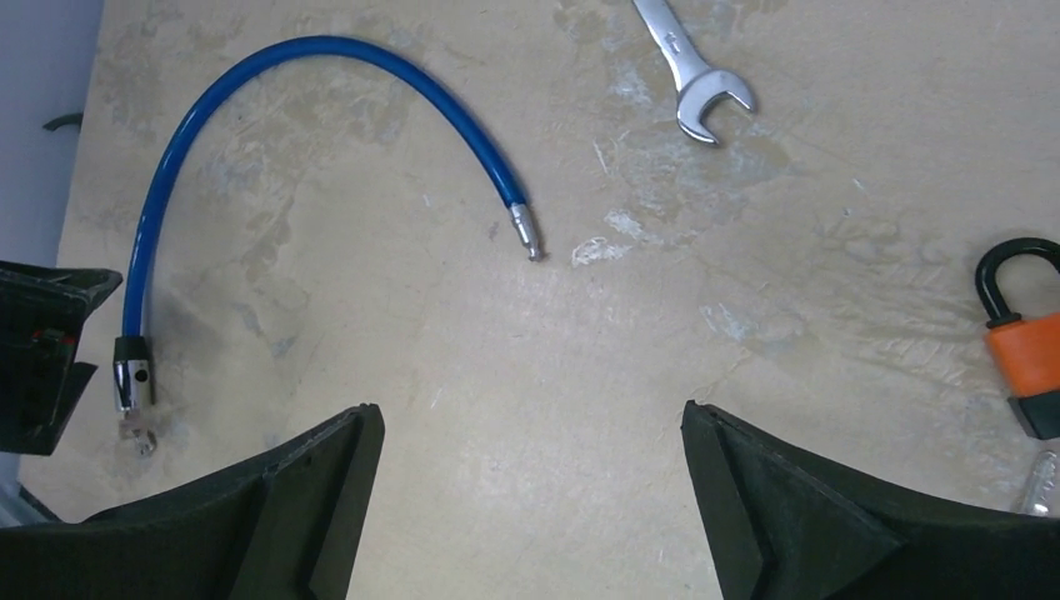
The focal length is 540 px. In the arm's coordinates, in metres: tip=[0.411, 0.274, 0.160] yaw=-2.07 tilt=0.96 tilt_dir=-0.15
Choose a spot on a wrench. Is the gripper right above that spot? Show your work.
Wrench: at (690, 73)
Where the gripper would land: (657, 374)
Error right in the image: about 0.021 m
Error up in the image: about 0.150 m
Image right, in the arm's axes = (cos(yaw), sin(yaw)) = (cos(-2.07), sin(-2.07)) = (-0.479, -0.878)
Image up, in the arm's axes = (-sin(yaw), cos(yaw)) = (0.878, -0.479)
Move = error right * image right + error up * image up = 0.021 * (-0.479, -0.878) + 0.150 * (0.878, -0.479) = (0.122, -0.090) m
Goal = tip + move = (0.411, 0.274) + (0.122, -0.090) = (0.533, 0.184) m
Distance to move = sqrt(0.122^2 + (-0.090)^2) = 0.152 m
Lined up (within 0.02 m)? 0.152 >= 0.02, so no
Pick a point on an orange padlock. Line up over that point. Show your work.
Orange padlock: at (1023, 351)
Where the gripper would land: (657, 374)
Error right in the image: about 0.142 m
Error up in the image: about 0.014 m
Image right, in the arm's axes = (cos(yaw), sin(yaw)) = (cos(-2.07), sin(-2.07)) = (-0.479, -0.878)
Image up, in the arm's axes = (-sin(yaw), cos(yaw)) = (0.878, -0.479)
Move = error right * image right + error up * image up = 0.142 * (-0.479, -0.878) + 0.014 * (0.878, -0.479) = (-0.056, -0.131) m
Goal = tip + move = (0.411, 0.274) + (-0.056, -0.131) = (0.355, 0.143) m
Distance to move = sqrt((-0.056)^2 + (-0.131)^2) = 0.142 m
Lined up to begin with (within 0.02 m)? 0.142 >= 0.02, so no
